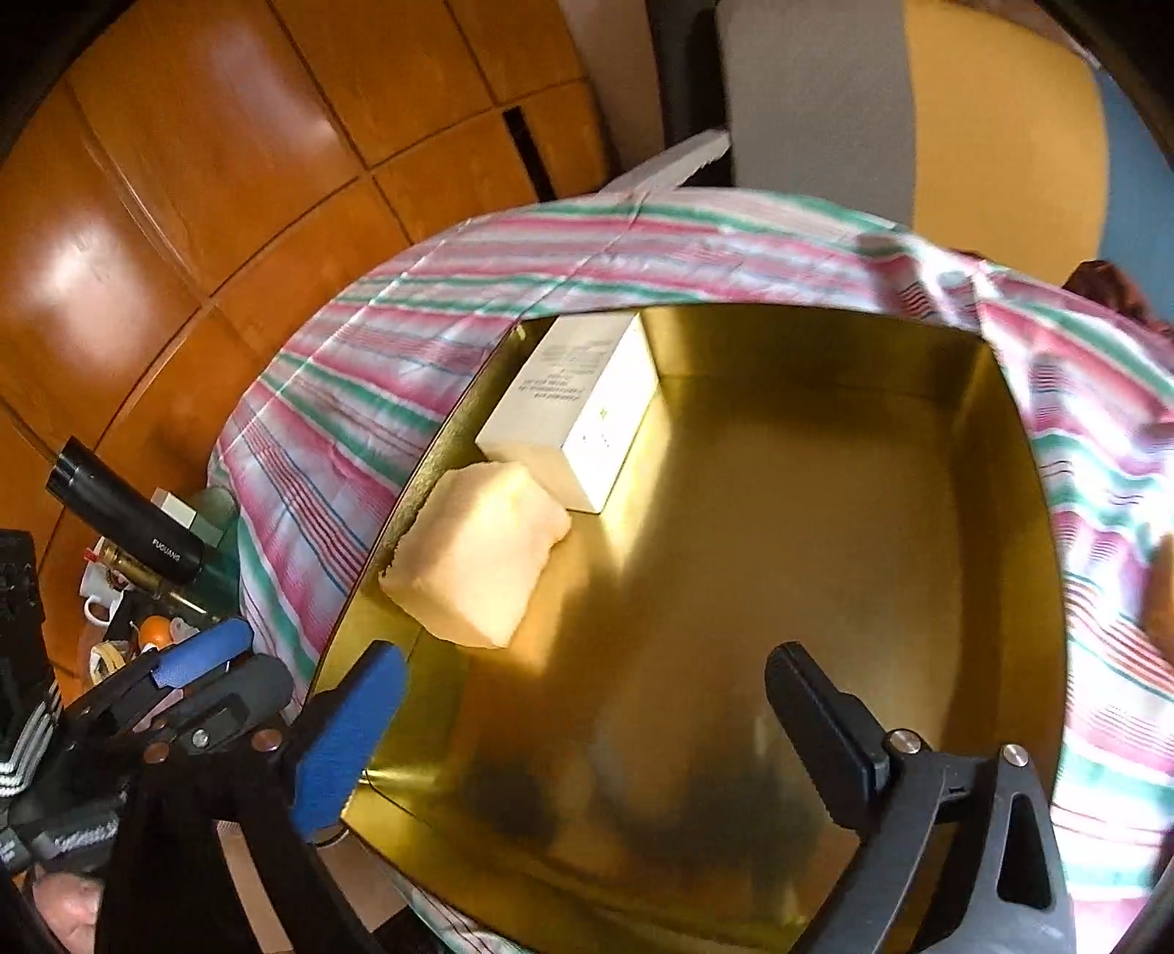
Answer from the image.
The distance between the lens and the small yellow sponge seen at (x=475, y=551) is 6.8 inches.
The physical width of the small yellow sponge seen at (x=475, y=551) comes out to 2.4 inches.
